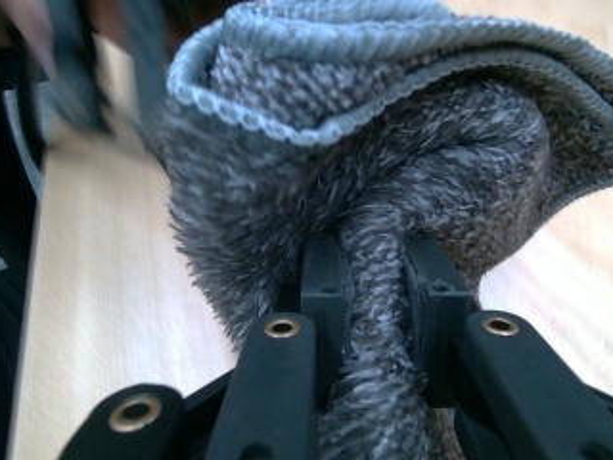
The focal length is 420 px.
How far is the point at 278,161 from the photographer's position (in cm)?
7.2

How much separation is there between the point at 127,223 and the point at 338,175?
17.9 centimetres

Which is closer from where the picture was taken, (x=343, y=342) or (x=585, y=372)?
(x=343, y=342)

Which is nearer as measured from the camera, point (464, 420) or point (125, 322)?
point (464, 420)

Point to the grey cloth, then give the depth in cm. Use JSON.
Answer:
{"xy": [426, 144], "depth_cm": 8.9}

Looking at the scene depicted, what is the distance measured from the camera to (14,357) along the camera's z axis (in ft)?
0.82

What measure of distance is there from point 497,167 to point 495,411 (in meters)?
0.05

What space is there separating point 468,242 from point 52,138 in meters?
0.29

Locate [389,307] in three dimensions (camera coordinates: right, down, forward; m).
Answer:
(0.016, 0.015, 0.081)

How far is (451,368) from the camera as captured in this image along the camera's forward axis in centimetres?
7.2

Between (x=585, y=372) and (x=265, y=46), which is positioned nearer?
(x=265, y=46)

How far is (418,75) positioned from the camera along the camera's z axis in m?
0.08

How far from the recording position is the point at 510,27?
0.08 metres

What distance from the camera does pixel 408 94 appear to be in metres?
0.08

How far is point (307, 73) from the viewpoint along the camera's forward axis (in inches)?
2.85

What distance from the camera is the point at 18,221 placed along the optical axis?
1.412 ft

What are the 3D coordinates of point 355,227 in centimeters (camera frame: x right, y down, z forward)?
(1.1, -0.1, 8.9)

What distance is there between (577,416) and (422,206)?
0.05m
